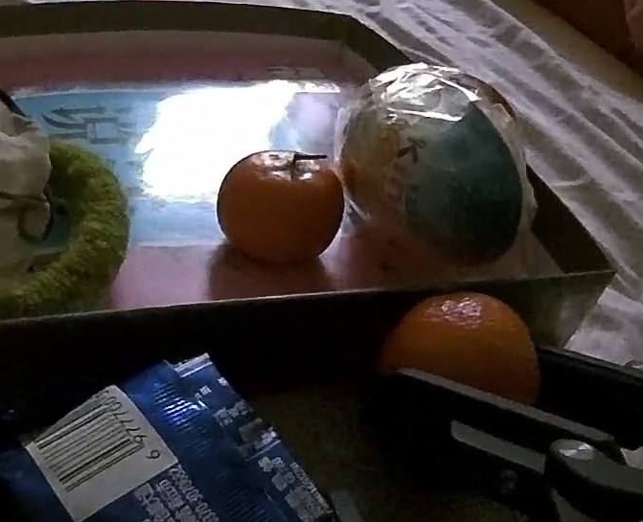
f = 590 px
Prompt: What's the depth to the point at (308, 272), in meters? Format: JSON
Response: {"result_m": 0.186}

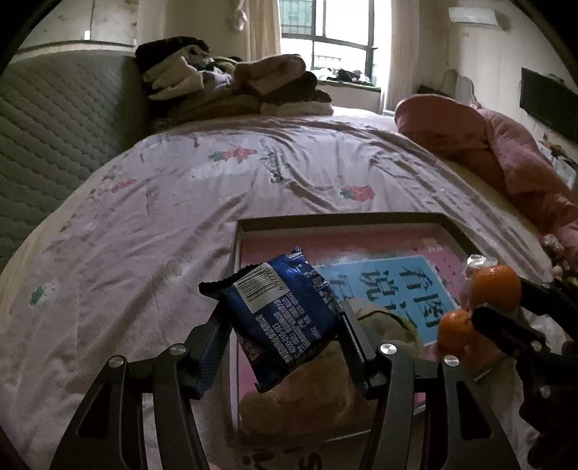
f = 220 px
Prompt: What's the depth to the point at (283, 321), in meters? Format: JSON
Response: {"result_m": 0.097}

